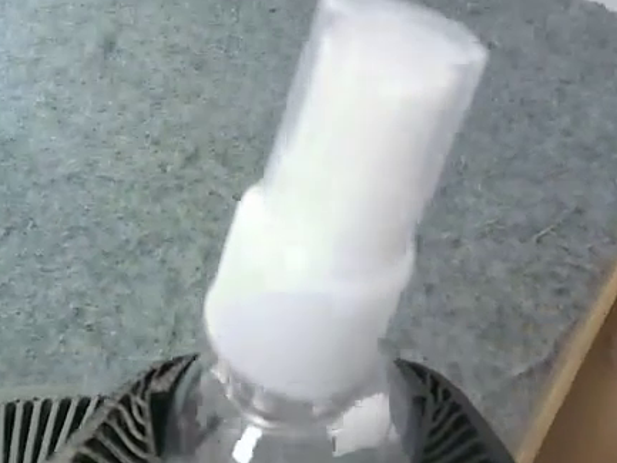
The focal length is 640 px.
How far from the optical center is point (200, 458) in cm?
10.1

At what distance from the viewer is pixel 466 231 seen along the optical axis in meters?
0.353

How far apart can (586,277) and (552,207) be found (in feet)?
0.151

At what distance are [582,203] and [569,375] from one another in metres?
0.136

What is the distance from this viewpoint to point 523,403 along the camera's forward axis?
0.297 meters

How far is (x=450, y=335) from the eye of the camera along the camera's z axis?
12.59 inches

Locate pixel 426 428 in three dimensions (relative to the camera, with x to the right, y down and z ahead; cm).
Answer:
(2.0, 3.3, 10.4)

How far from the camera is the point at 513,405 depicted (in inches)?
11.73

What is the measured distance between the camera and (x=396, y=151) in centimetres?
7.4

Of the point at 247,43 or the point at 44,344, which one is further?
the point at 247,43

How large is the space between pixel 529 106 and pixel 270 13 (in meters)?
0.192

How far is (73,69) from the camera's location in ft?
1.473

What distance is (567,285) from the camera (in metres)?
0.331

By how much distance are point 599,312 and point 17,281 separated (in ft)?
0.968

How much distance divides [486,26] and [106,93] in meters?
0.259

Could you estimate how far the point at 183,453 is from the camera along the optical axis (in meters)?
0.104

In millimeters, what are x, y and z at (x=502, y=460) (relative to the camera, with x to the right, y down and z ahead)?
(29, 34, 93)

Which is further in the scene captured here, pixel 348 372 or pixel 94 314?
pixel 94 314

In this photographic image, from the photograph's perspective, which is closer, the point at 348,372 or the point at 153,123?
the point at 348,372

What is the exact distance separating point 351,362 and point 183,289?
266 mm

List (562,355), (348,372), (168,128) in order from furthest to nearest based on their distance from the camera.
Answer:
(168,128) → (562,355) → (348,372)

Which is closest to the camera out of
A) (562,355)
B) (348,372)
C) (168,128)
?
(348,372)

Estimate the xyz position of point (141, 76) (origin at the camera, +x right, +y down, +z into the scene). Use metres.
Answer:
(-0.111, -0.103, 0.440)
